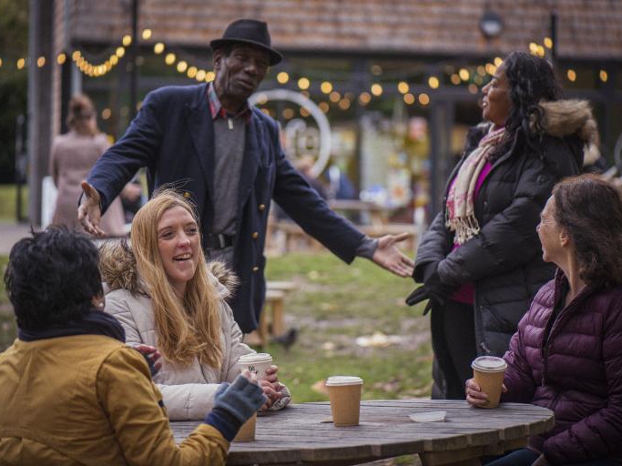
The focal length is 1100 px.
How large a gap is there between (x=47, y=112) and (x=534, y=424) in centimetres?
1831

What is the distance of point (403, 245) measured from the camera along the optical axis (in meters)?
17.9

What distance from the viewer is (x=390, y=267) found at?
17.5 feet

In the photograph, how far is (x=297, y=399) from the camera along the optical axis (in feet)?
24.5

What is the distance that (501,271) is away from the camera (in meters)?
4.77

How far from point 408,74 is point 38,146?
22.7 ft

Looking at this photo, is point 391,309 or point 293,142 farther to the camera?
point 293,142

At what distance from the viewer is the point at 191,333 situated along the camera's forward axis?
147 inches

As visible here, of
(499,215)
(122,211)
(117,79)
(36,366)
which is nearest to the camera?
(36,366)

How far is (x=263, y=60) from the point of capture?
5270mm

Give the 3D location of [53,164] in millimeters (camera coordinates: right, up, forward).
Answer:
(-2509, 669, 10759)

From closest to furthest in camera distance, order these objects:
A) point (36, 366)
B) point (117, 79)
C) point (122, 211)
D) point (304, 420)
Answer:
point (36, 366) < point (304, 420) < point (122, 211) < point (117, 79)

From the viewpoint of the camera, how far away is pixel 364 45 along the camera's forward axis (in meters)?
20.4

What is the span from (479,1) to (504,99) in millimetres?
16705

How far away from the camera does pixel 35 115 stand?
20.1 meters

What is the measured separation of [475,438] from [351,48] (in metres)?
17.6

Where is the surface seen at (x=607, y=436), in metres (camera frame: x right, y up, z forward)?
(0.97, -0.66, 3.59)

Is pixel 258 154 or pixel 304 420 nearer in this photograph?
pixel 304 420

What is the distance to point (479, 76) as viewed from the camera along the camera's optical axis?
2075 cm

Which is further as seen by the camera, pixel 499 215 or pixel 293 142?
pixel 293 142

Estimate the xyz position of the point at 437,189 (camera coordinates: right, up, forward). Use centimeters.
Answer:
(241, 83, 2105)

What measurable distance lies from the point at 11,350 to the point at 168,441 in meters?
0.51

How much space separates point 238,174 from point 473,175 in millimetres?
1129
